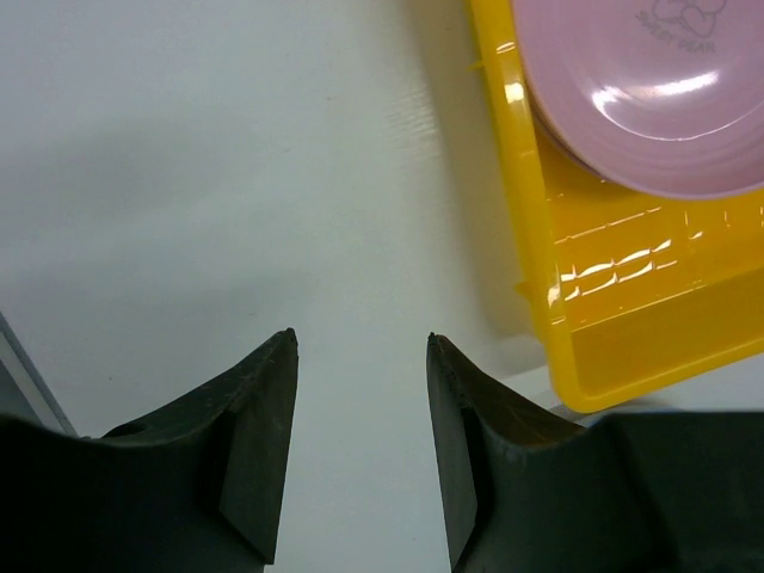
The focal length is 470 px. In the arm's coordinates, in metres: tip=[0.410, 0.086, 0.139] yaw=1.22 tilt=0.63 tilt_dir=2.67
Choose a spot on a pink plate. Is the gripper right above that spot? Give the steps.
Pink plate: at (645, 96)
Going straight down, the gripper lands at: (355, 266)
Error right in the image ≈ 0.146 m
Error up in the image ≈ 0.090 m
Image right, in the arm's axes = (cos(yaw), sin(yaw)) = (cos(1.22), sin(1.22)) = (0.344, 0.939)
Image up, in the arm's axes = (-sin(yaw), cos(yaw)) = (-0.939, 0.344)
Move = error right × image right + error up × image up = 0.146 × (0.344, 0.939) + 0.090 × (-0.939, 0.344) = (-0.034, 0.168) m
New position = tip + move = (0.410, 0.086) + (-0.034, 0.168) = (0.376, 0.254) m
Distance to move = √((-0.034)² + 0.168²) = 0.171 m
Lined up (within 0.02 m)? 0.171 ≥ 0.02, so no
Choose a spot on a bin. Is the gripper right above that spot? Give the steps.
Bin: at (621, 299)
Going straight down, the gripper lands at: (355, 266)
Error right in the image ≈ 0.168 m
Error up in the image ≈ -0.027 m
Image right, in the arm's axes = (cos(yaw), sin(yaw)) = (cos(1.22), sin(1.22)) = (0.344, 0.939)
Image up, in the arm's axes = (-sin(yaw), cos(yaw)) = (-0.939, 0.344)
Move = error right × image right + error up × image up = 0.168 × (0.344, 0.939) + (-0.027) × (-0.939, 0.344) = (0.083, 0.148) m
New position = tip + move = (0.410, 0.086) + (0.083, 0.148) = (0.493, 0.234) m
Distance to move = √(0.083² + 0.148²) = 0.170 m
Lined up (within 0.02 m)? 0.170 ≥ 0.02, so no
